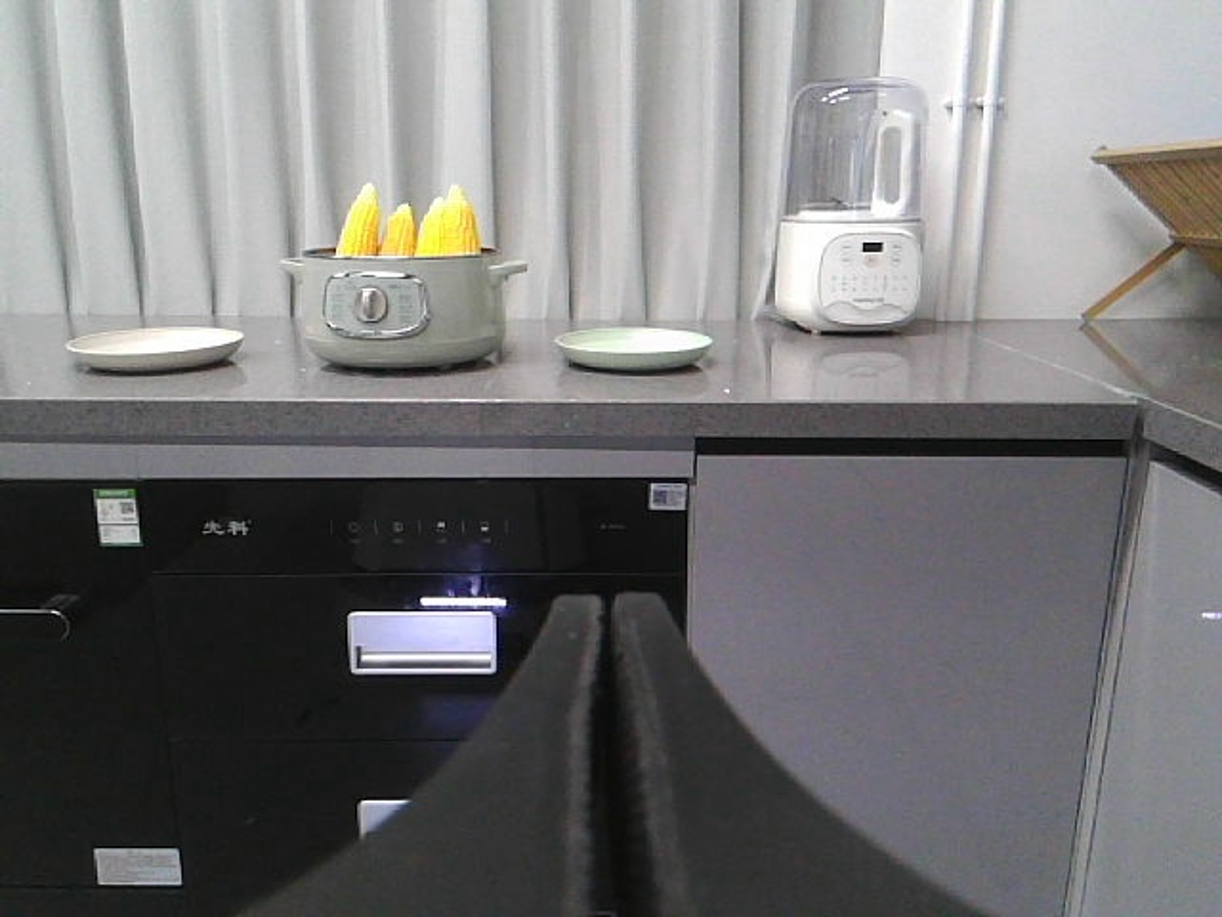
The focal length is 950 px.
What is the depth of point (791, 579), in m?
1.030
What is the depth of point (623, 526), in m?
1.021
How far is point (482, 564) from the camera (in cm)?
103.1
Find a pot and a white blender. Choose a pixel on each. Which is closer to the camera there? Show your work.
Pot: at (379, 310), depth: about 104.6 cm
White blender: at (850, 224), depth: about 135.7 cm
Depths: 104.6 < 135.7
Answer: pot
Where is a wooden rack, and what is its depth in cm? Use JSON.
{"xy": [1173, 180], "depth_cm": 134.5}
